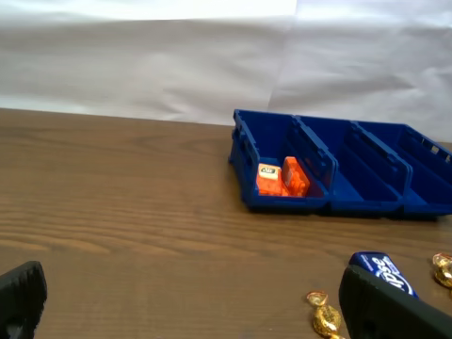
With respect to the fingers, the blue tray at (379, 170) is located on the right.
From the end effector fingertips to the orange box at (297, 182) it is 33 cm.
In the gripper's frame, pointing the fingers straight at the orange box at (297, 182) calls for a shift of 12 cm right and 11 cm down.
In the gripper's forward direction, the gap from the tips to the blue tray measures 32 cm.
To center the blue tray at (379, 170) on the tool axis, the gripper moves 25 cm right and 11 cm down.
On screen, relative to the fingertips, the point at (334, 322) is lower.
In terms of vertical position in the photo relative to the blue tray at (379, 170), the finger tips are further down.
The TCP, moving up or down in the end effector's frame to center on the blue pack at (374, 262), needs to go 15 cm down.
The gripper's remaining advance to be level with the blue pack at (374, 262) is 17 cm.
